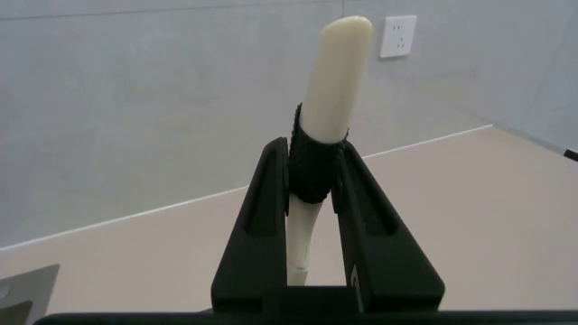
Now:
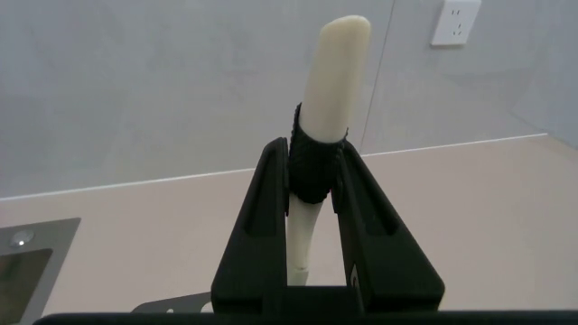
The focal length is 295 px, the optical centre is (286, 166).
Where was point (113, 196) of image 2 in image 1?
[92, 237]
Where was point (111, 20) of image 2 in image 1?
[76, 65]
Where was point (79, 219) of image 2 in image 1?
[57, 266]
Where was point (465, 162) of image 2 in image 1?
[427, 160]
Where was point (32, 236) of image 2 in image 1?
[8, 290]
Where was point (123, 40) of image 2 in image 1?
[89, 82]
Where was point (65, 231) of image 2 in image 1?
[44, 280]
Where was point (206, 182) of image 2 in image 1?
[186, 210]
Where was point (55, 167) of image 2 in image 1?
[27, 215]
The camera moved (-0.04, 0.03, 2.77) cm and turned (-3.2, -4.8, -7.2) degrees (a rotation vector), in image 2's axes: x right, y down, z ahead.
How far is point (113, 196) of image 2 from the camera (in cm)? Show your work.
Same point in image 1: (92, 237)
Lens distortion: small
Without the rotation = (92, 237) rotated by (3.2, 4.8, 7.2) degrees = (121, 195)
Parallax in x = 121 - 113 = 8 px, too small to triangulate
Estimated depth ≈ 59.6 cm
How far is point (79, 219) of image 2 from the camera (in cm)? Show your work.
Same point in image 1: (57, 266)
Lens distortion: small
Without the rotation = (57, 266) rotated by (3.2, 4.8, 7.2) degrees = (88, 217)
Parallax in x = 88 - 79 = 9 px, too small to triangulate
Estimated depth ≈ 54.2 cm
